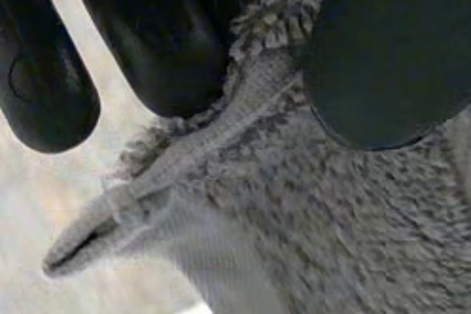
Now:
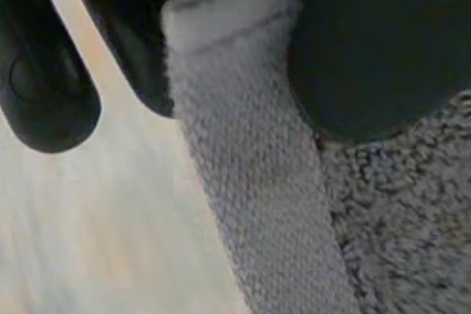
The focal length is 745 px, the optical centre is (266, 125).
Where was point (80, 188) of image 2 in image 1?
out of view
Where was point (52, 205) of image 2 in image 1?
out of view
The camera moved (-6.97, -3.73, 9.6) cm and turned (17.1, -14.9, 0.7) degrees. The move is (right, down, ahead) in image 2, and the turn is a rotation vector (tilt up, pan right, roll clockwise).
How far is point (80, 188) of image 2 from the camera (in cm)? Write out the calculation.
Same point in image 1: out of view, so can't triangulate
Depth ~ 61.2 cm
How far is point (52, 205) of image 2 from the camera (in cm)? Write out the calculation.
Same point in image 1: out of view, so can't triangulate
Depth ~ 61.1 cm
